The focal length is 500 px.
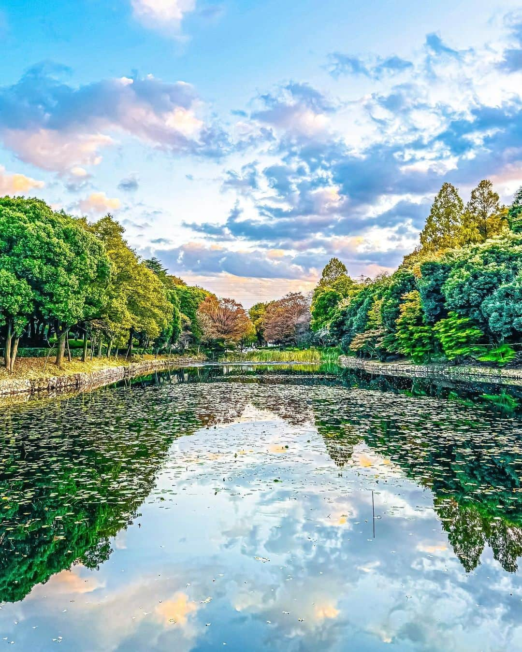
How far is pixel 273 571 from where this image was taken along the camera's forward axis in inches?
264

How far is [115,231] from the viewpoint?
155 ft

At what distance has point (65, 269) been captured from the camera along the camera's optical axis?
30984mm

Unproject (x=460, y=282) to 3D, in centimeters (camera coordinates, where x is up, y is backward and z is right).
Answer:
(312, -3572, 1438)

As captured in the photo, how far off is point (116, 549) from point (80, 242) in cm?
2749

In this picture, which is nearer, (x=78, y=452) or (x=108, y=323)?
(x=78, y=452)

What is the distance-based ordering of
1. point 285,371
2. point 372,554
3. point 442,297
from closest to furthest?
point 372,554
point 442,297
point 285,371

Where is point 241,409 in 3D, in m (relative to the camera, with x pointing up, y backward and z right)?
(-3.71, -22.02, -0.87)

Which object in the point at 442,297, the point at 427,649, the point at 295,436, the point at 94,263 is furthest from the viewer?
the point at 442,297

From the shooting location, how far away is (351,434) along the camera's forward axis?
15.8 m

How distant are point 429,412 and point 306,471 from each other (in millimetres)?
9986

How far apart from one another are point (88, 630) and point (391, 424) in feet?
44.1

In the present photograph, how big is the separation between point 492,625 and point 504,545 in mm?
2244

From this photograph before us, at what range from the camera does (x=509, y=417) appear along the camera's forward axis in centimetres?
1812

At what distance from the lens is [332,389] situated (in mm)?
31125

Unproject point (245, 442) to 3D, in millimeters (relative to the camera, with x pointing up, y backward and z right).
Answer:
(-3501, -14859, -471)

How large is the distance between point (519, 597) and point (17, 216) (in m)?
29.0

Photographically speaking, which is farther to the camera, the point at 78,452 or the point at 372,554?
the point at 78,452

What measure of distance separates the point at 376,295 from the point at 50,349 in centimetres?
3657

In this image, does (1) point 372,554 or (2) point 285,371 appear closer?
(1) point 372,554

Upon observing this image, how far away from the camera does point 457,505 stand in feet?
29.7

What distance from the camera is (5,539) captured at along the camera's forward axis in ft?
25.2

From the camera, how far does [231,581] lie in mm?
6477
